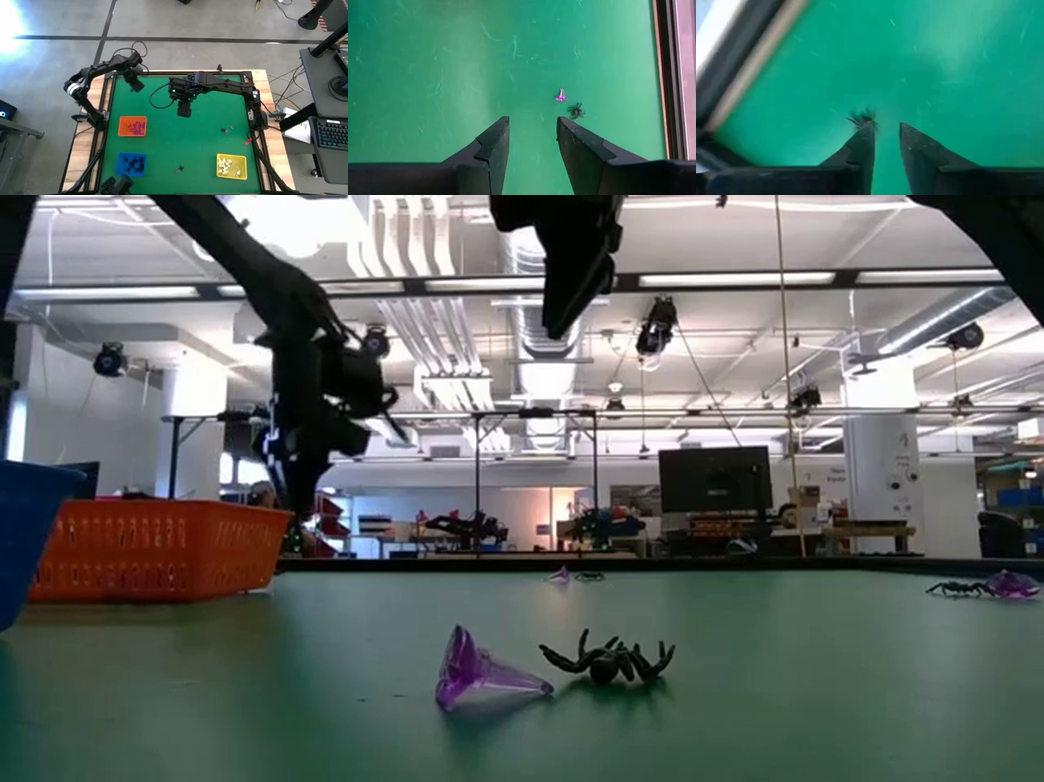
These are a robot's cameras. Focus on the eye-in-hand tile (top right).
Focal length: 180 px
from the fingertips, is the tiny black spider at (862, 117) under 10 centimeters away Yes
